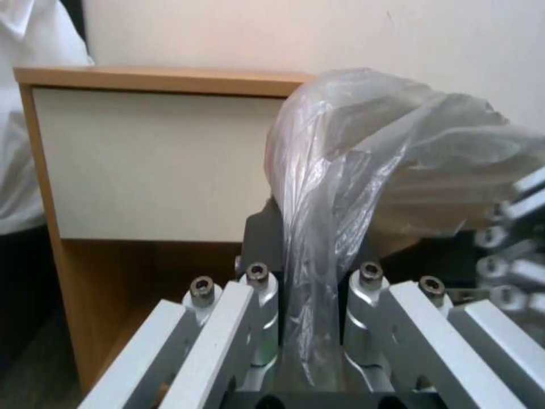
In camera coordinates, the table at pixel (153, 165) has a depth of 347 mm.
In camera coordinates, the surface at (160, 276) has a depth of 692 mm.
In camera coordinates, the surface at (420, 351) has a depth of 70 mm.
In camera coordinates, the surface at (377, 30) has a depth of 628 mm.
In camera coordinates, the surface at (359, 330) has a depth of 94 mm.
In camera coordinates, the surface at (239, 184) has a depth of 360 mm.
